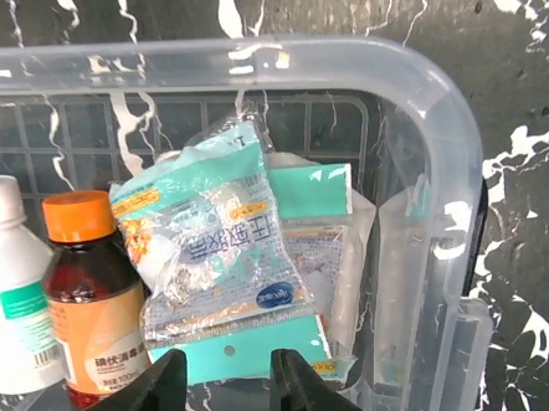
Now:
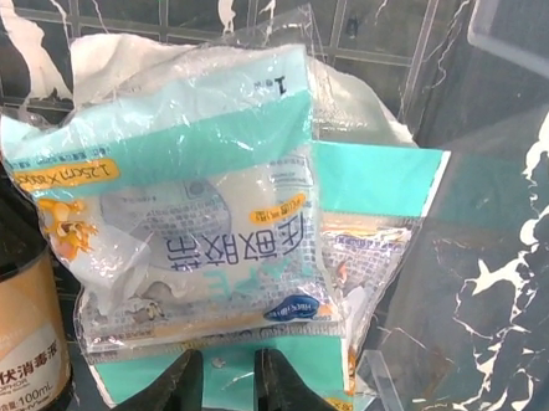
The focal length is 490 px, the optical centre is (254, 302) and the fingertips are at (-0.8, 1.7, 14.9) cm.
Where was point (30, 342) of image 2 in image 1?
[126, 339]
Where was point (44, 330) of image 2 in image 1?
[135, 333]
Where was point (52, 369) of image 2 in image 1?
[140, 361]
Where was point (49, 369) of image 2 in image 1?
[138, 361]
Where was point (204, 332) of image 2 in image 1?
[217, 319]
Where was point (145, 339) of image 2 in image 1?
[180, 326]
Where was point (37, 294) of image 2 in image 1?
[132, 309]
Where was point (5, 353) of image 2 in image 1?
[111, 343]
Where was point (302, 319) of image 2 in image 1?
[284, 305]
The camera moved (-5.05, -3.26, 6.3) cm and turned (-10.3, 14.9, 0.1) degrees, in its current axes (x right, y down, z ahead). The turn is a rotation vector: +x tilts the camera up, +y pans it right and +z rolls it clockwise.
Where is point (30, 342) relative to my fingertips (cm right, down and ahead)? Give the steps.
Same point in image 1: (126, 339)
Lens distortion: small
Corrected for the turn = (126, 339) rotated by (10.3, -14.9, -0.1) degrees = (-25, 250)
Disparity in y = 250 − 342 = -92 px
Pixels from centre = 250 − 302 = -52 px
Depth = (focal length × move down − pixels from centre × move ahead) ÷ disparity = (490 × (-3.26) − (-52) × 6.3) ÷ (-92) = (-1597.4 − (-327.6)) ÷ (-92) = -1269.8 ÷ (-92) = 13.8 cm
Right of the camera = (x − centre x) × depth ÷ focal length = (30 − 254) × 13.8 ÷ 490 = -6.3 cm
Down from the camera = (y − centre y) × depth ÷ focal length = (342 − 302) × 13.8 ÷ 490 = 1.1 cm
Offset = (right, down, depth) − fingertips = (-6.3, 1.1, 13.8) − (-0.8, 1.7, 14.9) = (-5.5, -0.6, -1.1) cm
Would the fingertips close on that exact spot? no
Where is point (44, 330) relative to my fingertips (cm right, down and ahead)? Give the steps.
Same point in image 1: (135, 333)
Lens distortion: small
Corrected for the turn = (135, 333) rotated by (10.3, -14.9, -0.1) degrees = (-14, 243)
Disparity in y = 243 − 330 = -87 px
Pixels from centre = 243 − 302 = -59 px
Depth = (focal length × move down − pixels from centre × move ahead) ÷ disparity = (490 × (-3.26) − (-59) × 6.3) ÷ (-87) = (-1597.4 − (-371.7)) ÷ (-87) = -1225.7 ÷ (-87) = 14.1 cm
Right of the camera = (x − centre x) × depth ÷ focal length = (44 − 254) × 14.1 ÷ 490 = -6.0 cm
Down from the camera = (y − centre y) × depth ÷ focal length = (330 − 302) × 14.1 ÷ 490 = 0.8 cm
Offset = (right, down, depth) − fingertips = (-6.0, 0.8, 14.1) − (-0.8, 1.7, 14.9) = (-5.2, -0.9, -0.8) cm
Would the fingertips close on that exact spot? no
